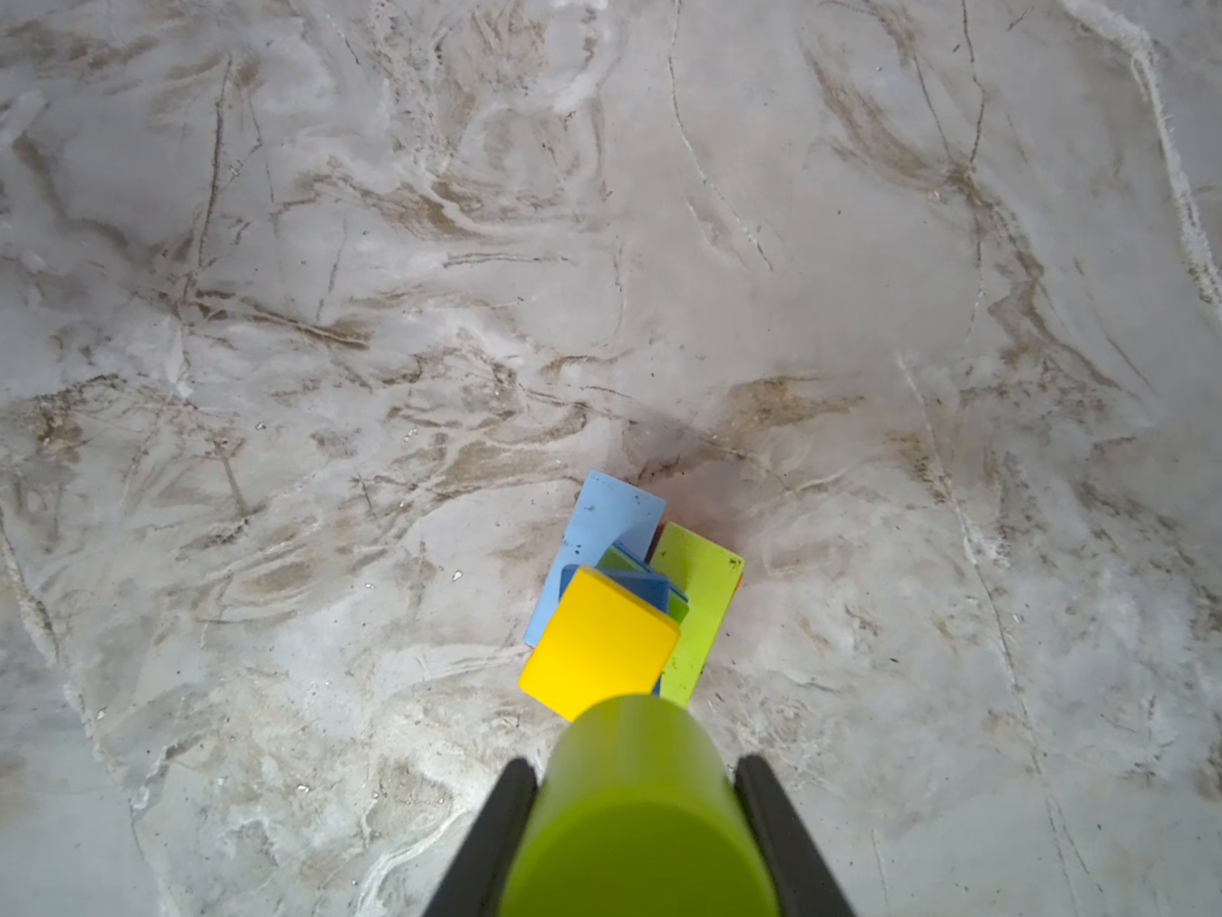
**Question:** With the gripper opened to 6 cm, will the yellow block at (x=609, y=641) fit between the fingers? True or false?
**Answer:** True.

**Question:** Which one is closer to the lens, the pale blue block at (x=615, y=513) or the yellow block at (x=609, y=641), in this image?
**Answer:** The yellow block.

